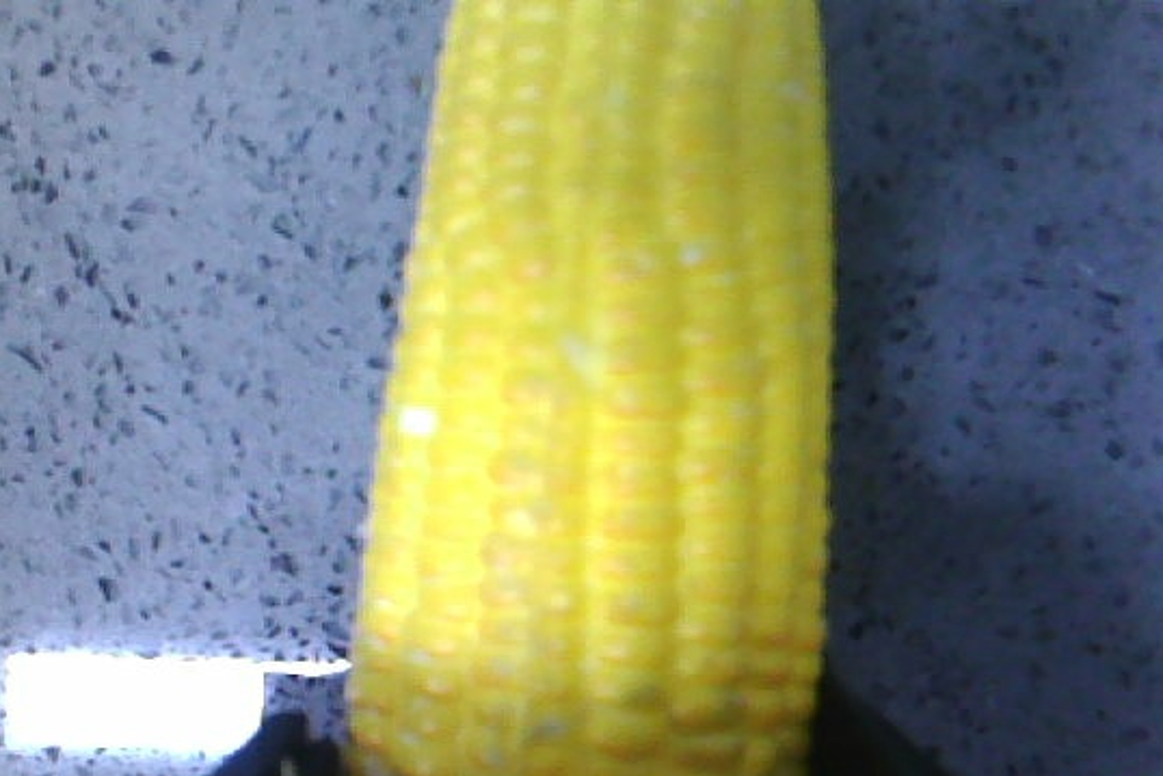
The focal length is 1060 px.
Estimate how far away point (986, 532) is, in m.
0.141
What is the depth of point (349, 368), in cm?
14.5
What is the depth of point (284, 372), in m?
0.145
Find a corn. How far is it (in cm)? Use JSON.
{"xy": [586, 647], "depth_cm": 9.1}
